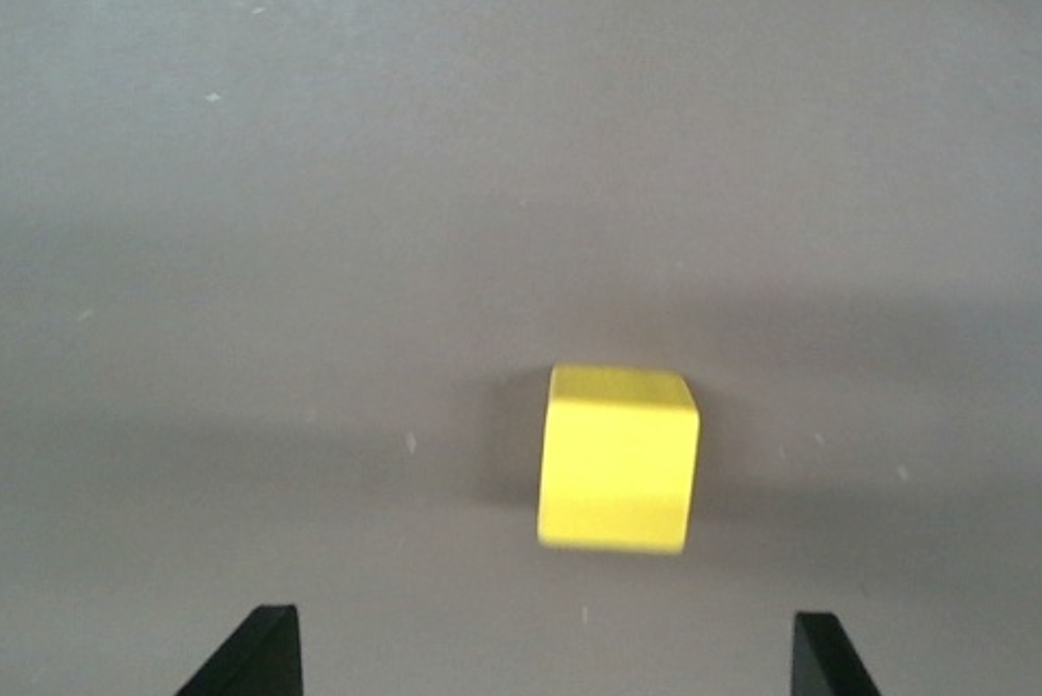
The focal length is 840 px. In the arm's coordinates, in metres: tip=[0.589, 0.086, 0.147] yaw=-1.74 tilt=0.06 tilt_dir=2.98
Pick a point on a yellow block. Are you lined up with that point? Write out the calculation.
Yellow block: pixel (620, 426)
Going straight down, the gripper lands at: (572, 451)
Gap right in the picture ≈ 0.016 m
Gap up in the picture ≈ 0.009 m
Picture right, in the arm's axes = (cos(yaw), sin(yaw)) = (cos(-1.74), sin(-1.74)) = (-0.168, -0.986)
Picture up, in the arm's axes = (-sin(yaw), cos(yaw)) = (0.986, -0.168)
Move = gap right × picture right + gap up × picture up = 0.016 × (-0.168, -0.986) + 0.009 × (0.986, -0.168) = (0.006, -0.017) m
Goal = tip + move = (0.589, 0.086) + (0.006, -0.017) = (0.595, 0.069) m
Distance to move = √(0.006² + (-0.017)²) = 0.018 m
Lined up (within 0.02 m)? 0.018 < 0.02, so yes
